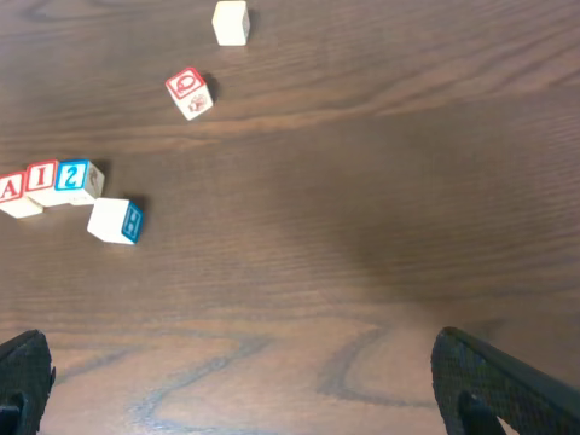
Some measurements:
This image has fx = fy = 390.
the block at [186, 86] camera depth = 14.1 in
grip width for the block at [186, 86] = 1.3 in
